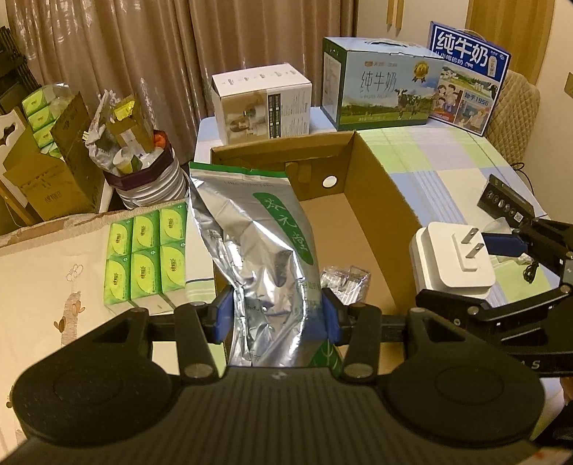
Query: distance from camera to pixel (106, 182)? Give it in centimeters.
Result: About 97.1 centimeters from the camera.
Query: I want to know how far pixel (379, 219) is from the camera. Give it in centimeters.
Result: 35.4 centimeters or so.
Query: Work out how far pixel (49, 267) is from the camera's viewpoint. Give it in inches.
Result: It's roughly 26.5 inches from the lens.
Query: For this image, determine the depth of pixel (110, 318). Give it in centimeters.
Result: Roughly 58.3 centimeters.
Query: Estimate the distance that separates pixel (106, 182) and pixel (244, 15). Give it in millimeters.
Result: About 1032 millimeters.
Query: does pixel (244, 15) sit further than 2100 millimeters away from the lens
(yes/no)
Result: no
